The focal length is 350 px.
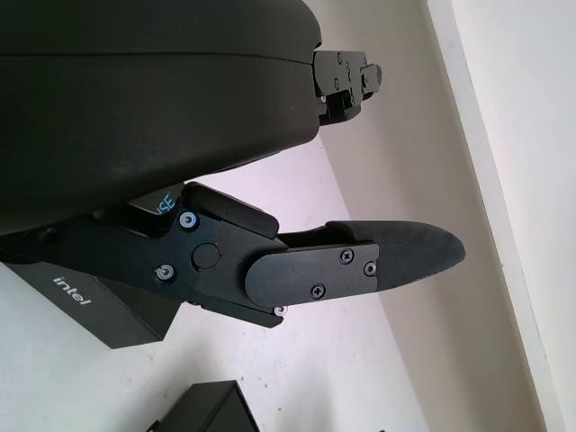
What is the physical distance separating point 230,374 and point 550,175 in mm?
506

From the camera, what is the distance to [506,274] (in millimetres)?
482

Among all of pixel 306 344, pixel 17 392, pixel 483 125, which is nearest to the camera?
pixel 17 392

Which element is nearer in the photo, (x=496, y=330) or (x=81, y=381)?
(x=81, y=381)

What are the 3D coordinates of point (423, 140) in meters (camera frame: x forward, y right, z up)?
(0.501, 0.193, 0.102)

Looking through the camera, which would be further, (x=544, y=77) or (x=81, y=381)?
(x=544, y=77)

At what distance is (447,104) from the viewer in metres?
0.48

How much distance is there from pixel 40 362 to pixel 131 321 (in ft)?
0.12

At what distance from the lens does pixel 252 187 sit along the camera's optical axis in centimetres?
32.2

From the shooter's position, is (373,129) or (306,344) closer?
(306,344)

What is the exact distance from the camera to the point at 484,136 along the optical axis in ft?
1.48

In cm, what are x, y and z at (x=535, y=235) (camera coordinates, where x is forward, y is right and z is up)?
(51.1, 36.1, -3.3)

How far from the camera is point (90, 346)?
15.1 cm

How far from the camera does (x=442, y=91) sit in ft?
1.56

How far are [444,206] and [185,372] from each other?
444 millimetres

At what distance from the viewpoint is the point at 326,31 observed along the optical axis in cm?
49.8

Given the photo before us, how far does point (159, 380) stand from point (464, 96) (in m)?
0.46

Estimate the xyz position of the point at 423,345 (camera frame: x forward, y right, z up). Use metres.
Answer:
(0.587, 0.227, -0.222)

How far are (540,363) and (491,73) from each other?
41.7 cm

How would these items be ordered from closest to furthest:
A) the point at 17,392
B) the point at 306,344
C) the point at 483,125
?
the point at 17,392, the point at 306,344, the point at 483,125

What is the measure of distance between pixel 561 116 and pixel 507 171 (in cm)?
9.3

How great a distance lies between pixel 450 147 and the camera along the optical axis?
1.616 ft

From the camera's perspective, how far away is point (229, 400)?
163mm
